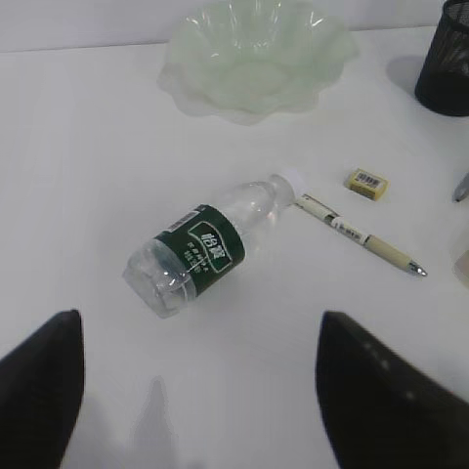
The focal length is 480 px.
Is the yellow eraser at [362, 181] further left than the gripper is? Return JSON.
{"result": false}
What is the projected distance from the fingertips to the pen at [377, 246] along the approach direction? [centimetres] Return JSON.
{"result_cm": 28.4}
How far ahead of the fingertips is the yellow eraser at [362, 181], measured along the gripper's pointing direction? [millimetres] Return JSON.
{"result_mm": 348}
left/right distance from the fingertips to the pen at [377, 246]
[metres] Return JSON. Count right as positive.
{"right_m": 0.160}
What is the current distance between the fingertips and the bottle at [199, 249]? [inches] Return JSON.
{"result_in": 9.7}
